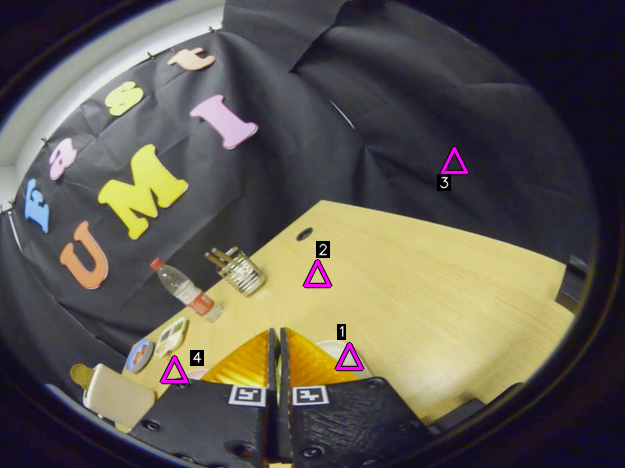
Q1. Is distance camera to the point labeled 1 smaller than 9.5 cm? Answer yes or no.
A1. no

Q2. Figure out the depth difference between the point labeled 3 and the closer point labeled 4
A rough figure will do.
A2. 21 cm

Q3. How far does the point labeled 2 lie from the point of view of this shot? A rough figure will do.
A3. 42 cm

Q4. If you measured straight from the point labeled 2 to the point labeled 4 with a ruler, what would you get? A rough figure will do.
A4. 47 cm

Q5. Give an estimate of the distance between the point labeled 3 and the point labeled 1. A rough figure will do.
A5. 70 cm

